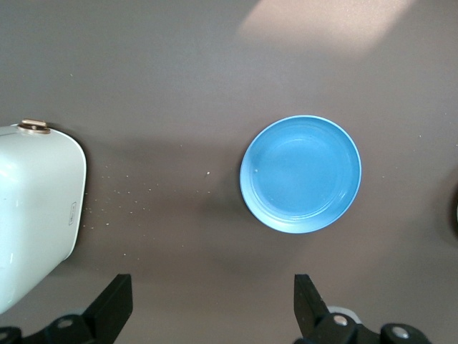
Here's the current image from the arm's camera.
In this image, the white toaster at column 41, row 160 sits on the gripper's left.
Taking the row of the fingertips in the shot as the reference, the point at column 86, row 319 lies below it.
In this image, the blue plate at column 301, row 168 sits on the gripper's right.
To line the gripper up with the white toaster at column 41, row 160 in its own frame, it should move 22.3 cm left and 6.4 cm up.
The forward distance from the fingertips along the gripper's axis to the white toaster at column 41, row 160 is 18.0 cm.
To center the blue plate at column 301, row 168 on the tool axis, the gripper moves 12.7 cm right and 4.6 cm up.
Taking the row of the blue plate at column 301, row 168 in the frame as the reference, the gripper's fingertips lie below it.
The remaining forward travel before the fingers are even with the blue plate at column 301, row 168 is 30.6 cm.
